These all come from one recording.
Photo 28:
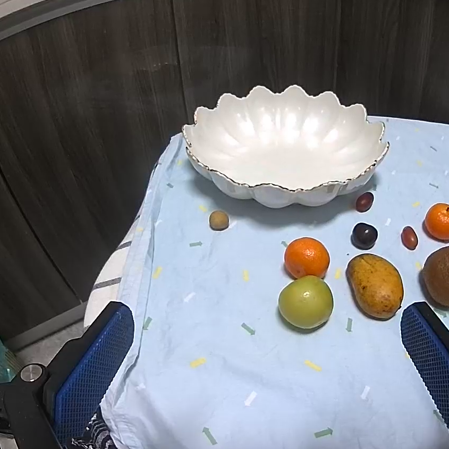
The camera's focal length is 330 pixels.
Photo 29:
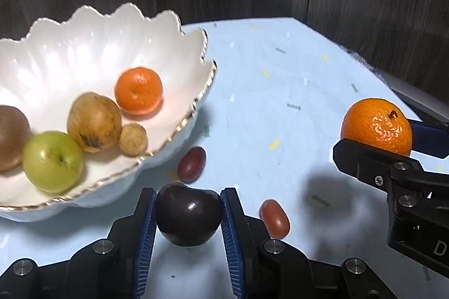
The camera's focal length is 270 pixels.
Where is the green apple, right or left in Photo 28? Right.
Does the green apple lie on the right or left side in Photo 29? Left.
